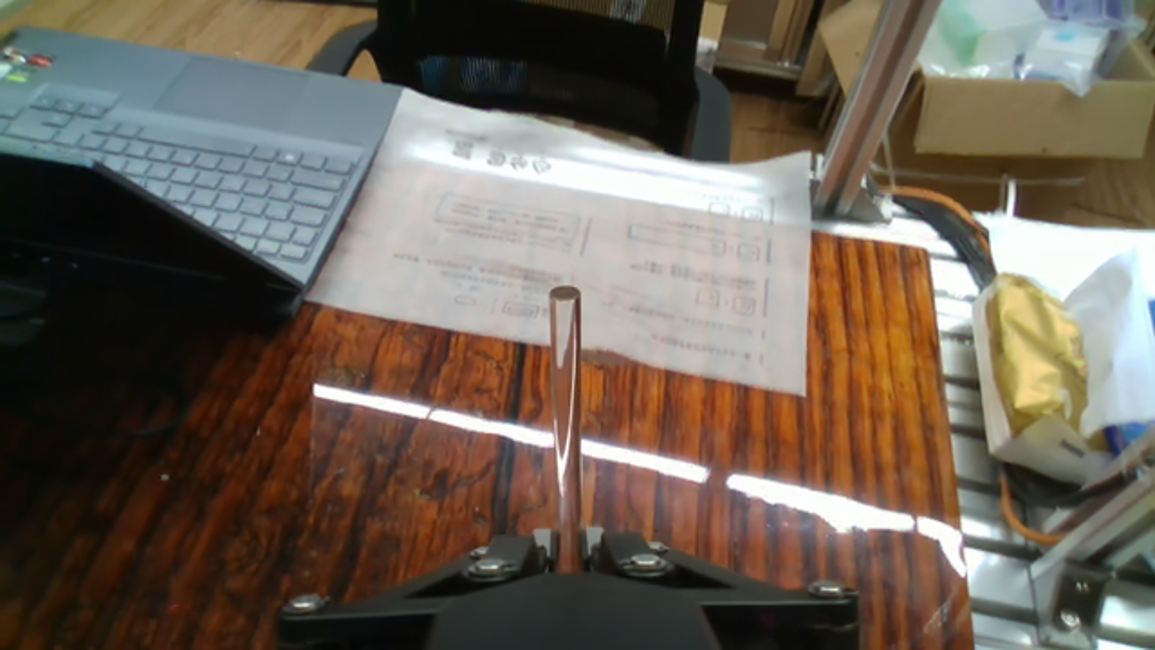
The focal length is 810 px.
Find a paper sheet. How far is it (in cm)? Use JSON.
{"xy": [511, 208], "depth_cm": 62.9}
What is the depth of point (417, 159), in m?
0.659
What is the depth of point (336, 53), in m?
1.136
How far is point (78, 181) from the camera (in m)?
0.361
